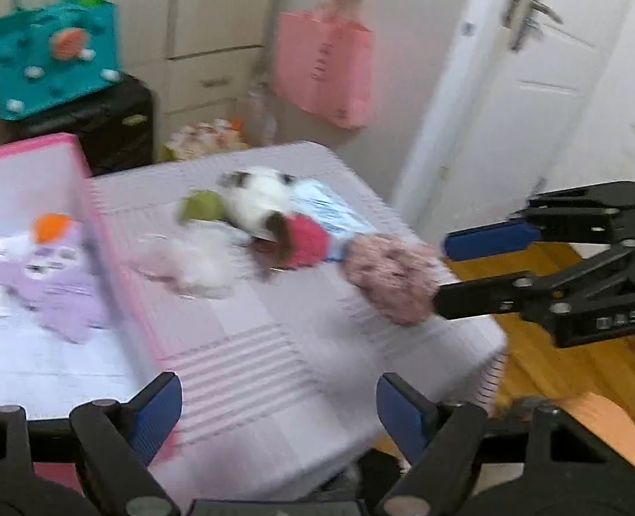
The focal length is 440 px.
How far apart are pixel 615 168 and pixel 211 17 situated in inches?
60.55

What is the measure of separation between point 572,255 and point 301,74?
1353 mm

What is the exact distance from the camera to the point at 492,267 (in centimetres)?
159.1

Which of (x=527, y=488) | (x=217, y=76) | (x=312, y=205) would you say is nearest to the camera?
(x=527, y=488)

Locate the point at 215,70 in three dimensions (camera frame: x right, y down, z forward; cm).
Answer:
(-30.0, -57.8, 123.5)

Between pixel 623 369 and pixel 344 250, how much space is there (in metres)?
1.57

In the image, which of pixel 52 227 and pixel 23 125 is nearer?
pixel 52 227

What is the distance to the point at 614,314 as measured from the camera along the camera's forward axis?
145 mm

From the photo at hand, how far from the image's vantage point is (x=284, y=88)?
1.17 metres

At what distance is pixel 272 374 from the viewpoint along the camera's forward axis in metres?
0.35

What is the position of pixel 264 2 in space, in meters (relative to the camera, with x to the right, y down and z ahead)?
(-0.143, -0.784, 1.179)

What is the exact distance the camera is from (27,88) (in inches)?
27.33

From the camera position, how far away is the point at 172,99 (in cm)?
119.9

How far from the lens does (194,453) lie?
0.932 ft

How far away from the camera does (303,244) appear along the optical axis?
42.0 cm

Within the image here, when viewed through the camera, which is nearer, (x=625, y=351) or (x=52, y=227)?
(x=52, y=227)

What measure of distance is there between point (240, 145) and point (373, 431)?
1.18 metres
